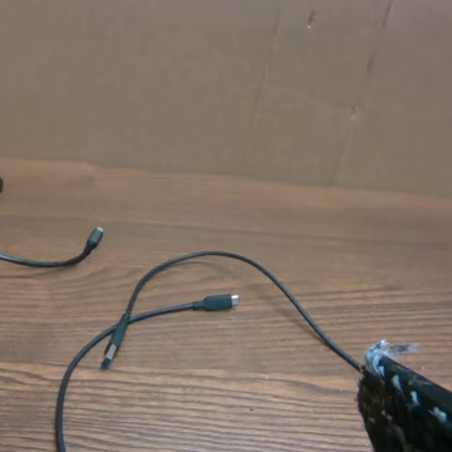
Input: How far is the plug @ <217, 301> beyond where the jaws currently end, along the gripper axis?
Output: ~22.3 cm
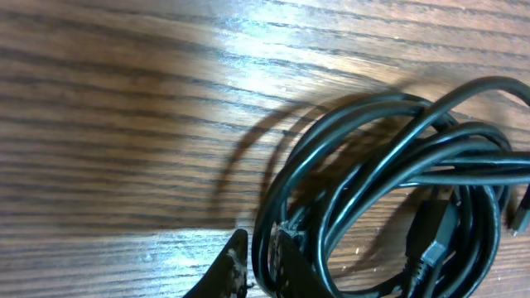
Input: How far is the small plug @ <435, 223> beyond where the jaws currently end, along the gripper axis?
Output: ~2.0 cm
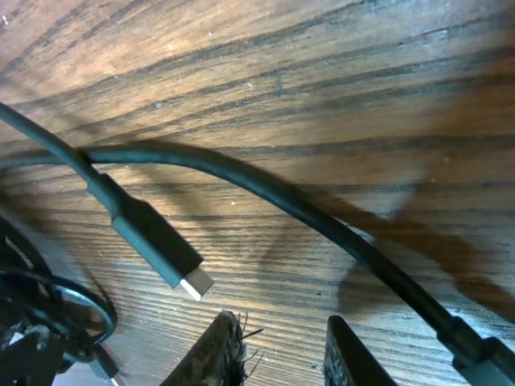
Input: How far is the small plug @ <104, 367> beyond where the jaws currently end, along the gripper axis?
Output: ~8.7 cm
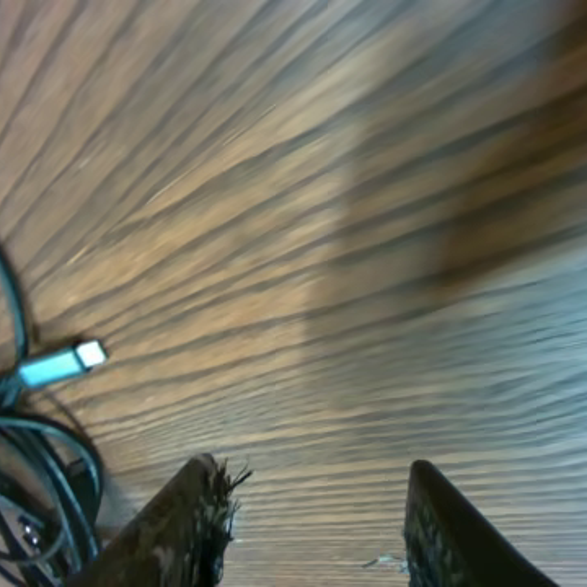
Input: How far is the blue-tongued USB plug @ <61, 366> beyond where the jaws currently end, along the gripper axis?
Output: ~7.3 cm
